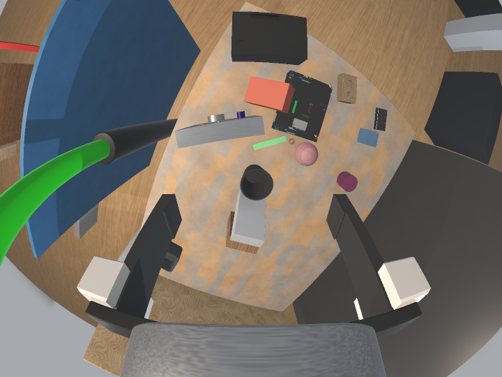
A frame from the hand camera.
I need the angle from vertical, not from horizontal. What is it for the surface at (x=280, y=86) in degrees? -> About 60°.
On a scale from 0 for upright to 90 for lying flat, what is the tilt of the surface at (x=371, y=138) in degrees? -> About 90°.
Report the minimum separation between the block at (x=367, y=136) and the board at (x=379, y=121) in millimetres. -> About 13 millimeters.
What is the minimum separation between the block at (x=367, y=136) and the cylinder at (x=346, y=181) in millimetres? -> About 88 millimeters.
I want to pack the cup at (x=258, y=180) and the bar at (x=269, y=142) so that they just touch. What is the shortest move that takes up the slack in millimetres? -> About 35 millimeters.
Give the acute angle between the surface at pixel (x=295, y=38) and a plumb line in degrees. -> About 90°.
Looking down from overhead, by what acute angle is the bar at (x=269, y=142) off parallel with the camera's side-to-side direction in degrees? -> About 16°.
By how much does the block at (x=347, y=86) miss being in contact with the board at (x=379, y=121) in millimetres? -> About 88 millimeters.
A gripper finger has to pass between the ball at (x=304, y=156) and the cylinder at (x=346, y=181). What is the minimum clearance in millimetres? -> About 99 millimeters.
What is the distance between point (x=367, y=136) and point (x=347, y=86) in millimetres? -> About 135 millimeters.
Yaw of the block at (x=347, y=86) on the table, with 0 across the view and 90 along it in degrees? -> About 88°.
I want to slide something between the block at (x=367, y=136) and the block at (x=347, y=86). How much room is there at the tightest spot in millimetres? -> About 71 millimeters.
